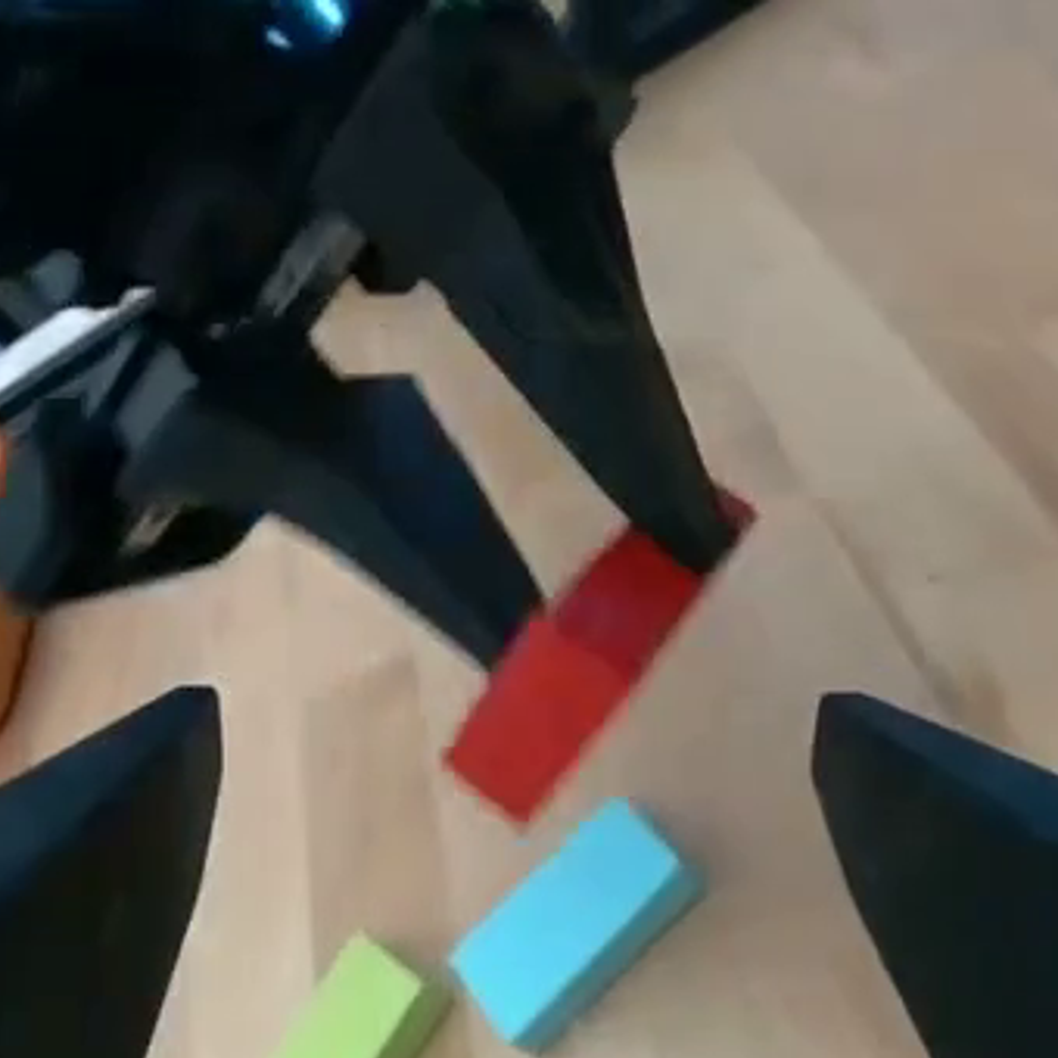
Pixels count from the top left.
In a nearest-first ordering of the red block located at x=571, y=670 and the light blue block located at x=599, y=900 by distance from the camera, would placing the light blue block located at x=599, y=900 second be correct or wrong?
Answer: Correct
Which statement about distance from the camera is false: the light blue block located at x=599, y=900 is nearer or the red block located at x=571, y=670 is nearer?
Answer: The light blue block is nearer
